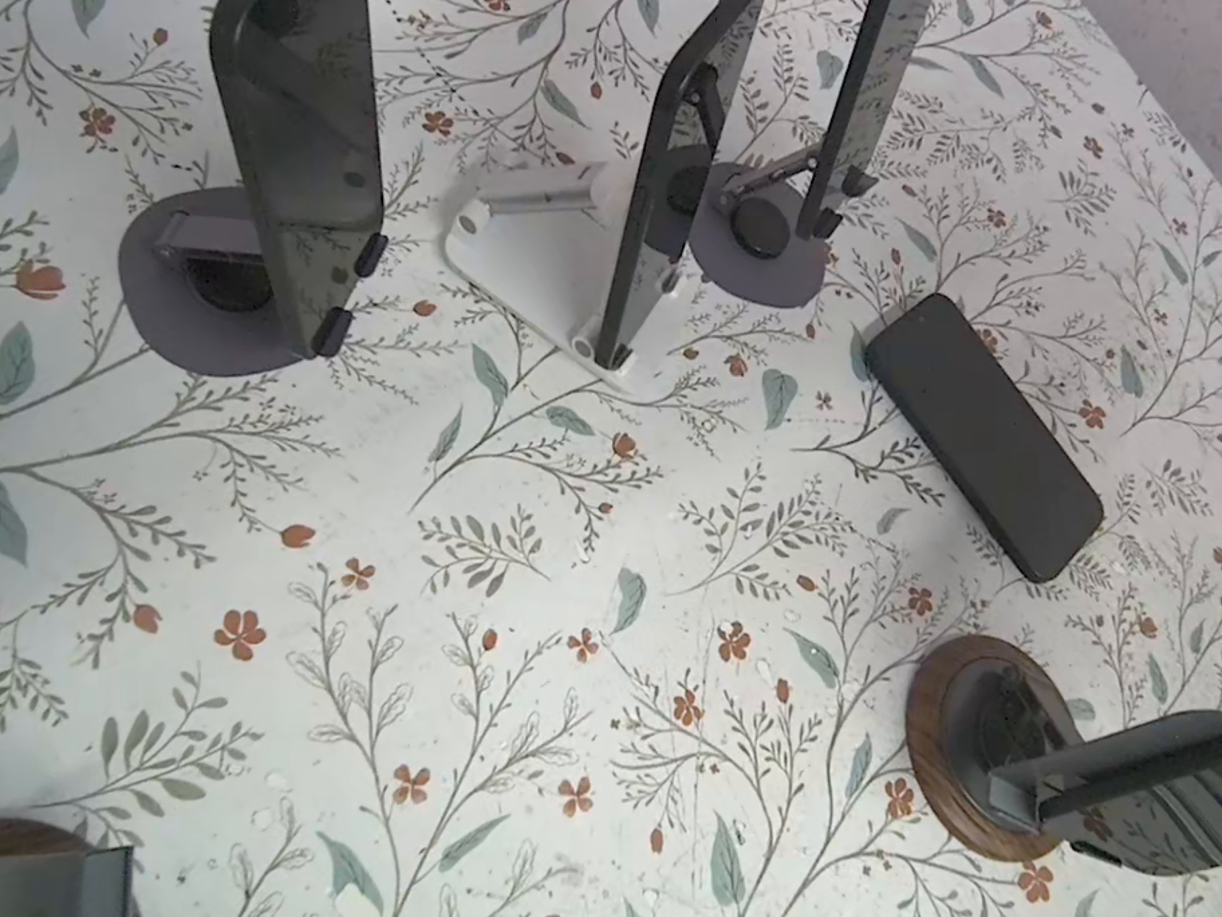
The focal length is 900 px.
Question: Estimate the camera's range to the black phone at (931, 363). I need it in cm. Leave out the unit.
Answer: 47.6

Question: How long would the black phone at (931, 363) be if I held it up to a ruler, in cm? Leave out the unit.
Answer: 14.6

